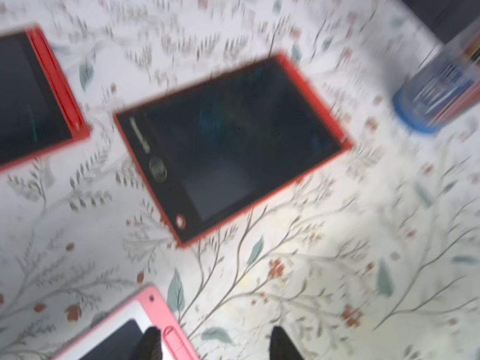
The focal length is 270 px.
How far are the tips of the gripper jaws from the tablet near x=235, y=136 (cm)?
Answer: I estimate 21.6 centimeters.
